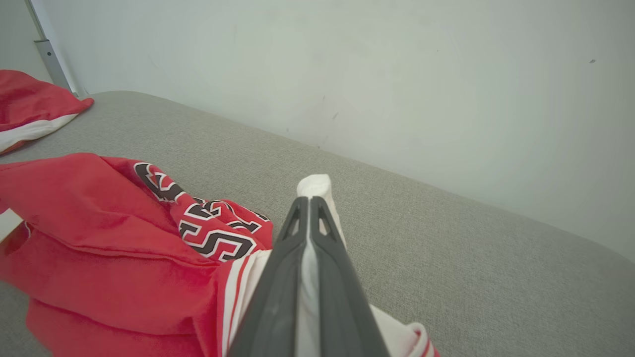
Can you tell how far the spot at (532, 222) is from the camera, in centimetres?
33.0 centimetres
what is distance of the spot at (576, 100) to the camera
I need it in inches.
14.0 inches
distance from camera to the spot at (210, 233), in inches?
6.7 inches
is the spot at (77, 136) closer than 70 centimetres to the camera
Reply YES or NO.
YES
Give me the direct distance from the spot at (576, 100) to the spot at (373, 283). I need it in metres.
0.438 metres
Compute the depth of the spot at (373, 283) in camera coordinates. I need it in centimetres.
20.9 centimetres
